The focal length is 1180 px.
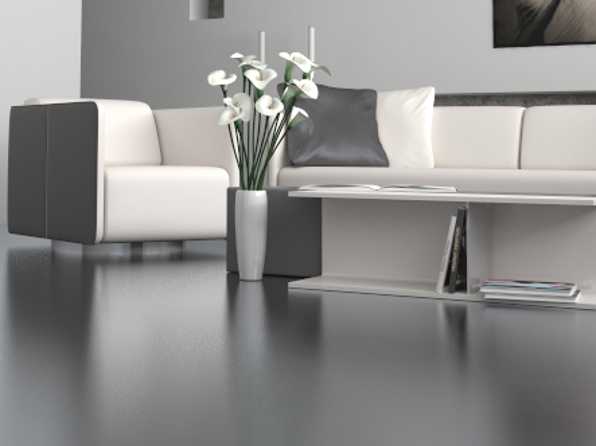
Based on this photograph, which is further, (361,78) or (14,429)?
(361,78)

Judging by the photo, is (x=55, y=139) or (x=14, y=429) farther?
(x=55, y=139)

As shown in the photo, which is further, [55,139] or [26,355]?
[55,139]

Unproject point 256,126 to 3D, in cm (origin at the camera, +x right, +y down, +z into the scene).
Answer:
(-31, -71, 886)

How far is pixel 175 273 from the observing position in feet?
14.4

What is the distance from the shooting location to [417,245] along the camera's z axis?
4.11 meters

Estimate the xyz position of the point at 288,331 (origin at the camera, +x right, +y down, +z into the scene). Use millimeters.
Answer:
(-27, 264, 3023)

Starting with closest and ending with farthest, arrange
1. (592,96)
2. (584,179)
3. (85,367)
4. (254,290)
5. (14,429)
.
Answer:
(14,429) < (85,367) < (254,290) < (584,179) < (592,96)

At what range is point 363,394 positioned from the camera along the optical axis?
226 centimetres

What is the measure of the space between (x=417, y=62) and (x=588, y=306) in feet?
15.9

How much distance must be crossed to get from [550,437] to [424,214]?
2.16 m

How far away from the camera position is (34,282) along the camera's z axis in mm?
3964

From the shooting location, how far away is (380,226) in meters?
4.17

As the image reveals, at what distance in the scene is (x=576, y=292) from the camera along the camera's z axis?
376 centimetres

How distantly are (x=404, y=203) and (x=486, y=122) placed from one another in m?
2.22

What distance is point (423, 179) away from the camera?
5.71 meters

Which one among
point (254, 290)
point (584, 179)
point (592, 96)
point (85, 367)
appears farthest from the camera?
point (592, 96)

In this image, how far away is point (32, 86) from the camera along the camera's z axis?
292 inches

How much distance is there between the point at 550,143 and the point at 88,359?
156 inches

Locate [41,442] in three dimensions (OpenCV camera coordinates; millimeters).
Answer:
(-386, 328, 1807)

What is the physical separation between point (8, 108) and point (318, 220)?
11.6ft

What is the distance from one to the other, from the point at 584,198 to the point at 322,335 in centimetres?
119

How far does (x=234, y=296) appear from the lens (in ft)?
12.2
